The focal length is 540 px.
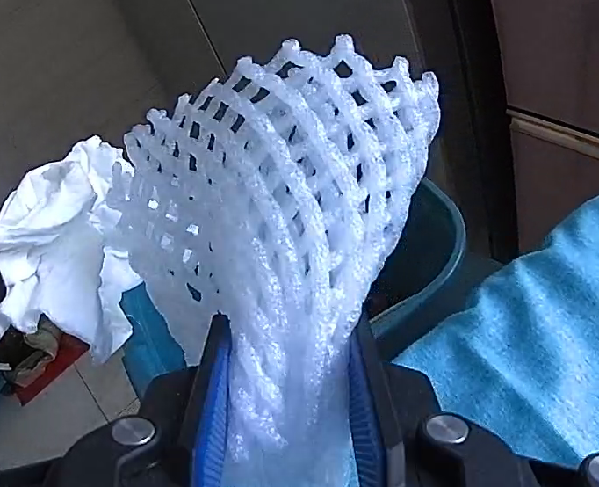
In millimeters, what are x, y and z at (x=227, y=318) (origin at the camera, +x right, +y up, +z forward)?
(-15, -16, 116)

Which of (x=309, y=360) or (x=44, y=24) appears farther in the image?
(x=44, y=24)

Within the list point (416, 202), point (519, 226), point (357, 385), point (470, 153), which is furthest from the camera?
point (519, 226)

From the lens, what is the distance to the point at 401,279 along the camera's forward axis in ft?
1.308

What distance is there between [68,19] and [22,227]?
4.038ft

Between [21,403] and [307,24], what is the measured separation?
115.7 cm

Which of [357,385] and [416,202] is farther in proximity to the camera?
[416,202]

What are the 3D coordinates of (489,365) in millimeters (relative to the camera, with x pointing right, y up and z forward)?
(61, -40, 163)

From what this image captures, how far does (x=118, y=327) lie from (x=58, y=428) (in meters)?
1.176

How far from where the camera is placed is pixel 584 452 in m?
0.133

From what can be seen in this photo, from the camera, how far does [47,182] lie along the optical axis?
0.173m

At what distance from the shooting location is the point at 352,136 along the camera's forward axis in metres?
0.120

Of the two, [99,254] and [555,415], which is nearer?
[555,415]

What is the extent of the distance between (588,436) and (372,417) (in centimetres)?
9.2

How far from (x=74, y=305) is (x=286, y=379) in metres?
0.091

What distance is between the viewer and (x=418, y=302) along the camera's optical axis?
25.1 centimetres

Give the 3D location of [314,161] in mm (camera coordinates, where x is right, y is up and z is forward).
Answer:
(3, 18, 117)

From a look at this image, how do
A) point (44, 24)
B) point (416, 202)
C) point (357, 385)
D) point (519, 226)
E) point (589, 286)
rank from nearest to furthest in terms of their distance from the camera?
point (357, 385) → point (589, 286) → point (416, 202) → point (519, 226) → point (44, 24)

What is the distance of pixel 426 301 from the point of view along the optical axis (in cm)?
25.3

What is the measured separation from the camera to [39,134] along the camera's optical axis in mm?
1240

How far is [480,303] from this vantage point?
18.1 centimetres

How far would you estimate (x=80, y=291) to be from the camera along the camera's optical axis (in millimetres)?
169

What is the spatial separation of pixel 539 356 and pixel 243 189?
0.108 metres
